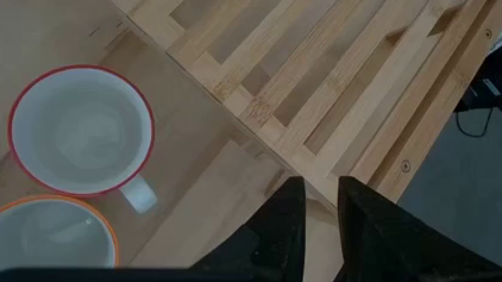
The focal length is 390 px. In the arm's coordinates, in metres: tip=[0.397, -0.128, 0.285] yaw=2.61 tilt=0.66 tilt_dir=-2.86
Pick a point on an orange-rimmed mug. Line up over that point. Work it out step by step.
Orange-rimmed mug: at (36, 249)
Going straight down, the gripper lands at: (158, 181)
Offset right in the image ≈ -0.095 m
Offset up in the image ≈ -0.054 m
Image right, in the arm's axes = (cos(yaw), sin(yaw)) = (cos(2.61), sin(2.61)) = (-0.862, 0.507)
Image up, in the arm's axes = (-sin(yaw), cos(yaw)) = (-0.507, -0.862)
Move = offset right × image right + offset up × image up = -0.095 × (-0.862, 0.507) + (-0.054) × (-0.507, -0.862) = (0.109, -0.002) m
Target = tip + move = (0.397, -0.128) + (0.109, -0.002) = (0.506, -0.130) m
Distance to move = √(0.109² + (-0.002)²) = 0.109 m
Lined up before the move (within 0.02 m)? 0.109 ≥ 0.02, so no
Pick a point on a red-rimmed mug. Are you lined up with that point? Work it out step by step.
Red-rimmed mug: at (82, 131)
Going straight down, the gripper lands at: (158, 181)
Offset right in the image ≈ -0.066 m
Offset up in the image ≈ 0.043 m
Image right, in the arm's axes = (cos(yaw), sin(yaw)) = (cos(2.61), sin(2.61)) = (-0.862, 0.507)
Image up, in the arm's axes = (-sin(yaw), cos(yaw)) = (-0.507, -0.862)
Move = offset right × image right + offset up × image up = -0.066 × (-0.862, 0.507) + 0.043 × (-0.507, -0.862) = (0.035, -0.071) m
Target = tip + move = (0.397, -0.128) + (0.035, -0.071) = (0.432, -0.199) m
Distance to move = √(0.035² + (-0.071)²) = 0.079 m
Lined up (within 0.02 m)? 0.079 ≥ 0.02, so no
